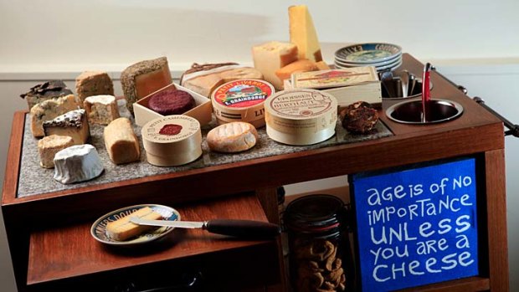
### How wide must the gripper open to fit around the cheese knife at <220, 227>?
0.02 metres

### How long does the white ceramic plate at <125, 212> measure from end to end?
0.15 metres

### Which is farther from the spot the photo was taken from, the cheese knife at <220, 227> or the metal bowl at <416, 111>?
the metal bowl

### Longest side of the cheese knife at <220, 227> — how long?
0.24 metres

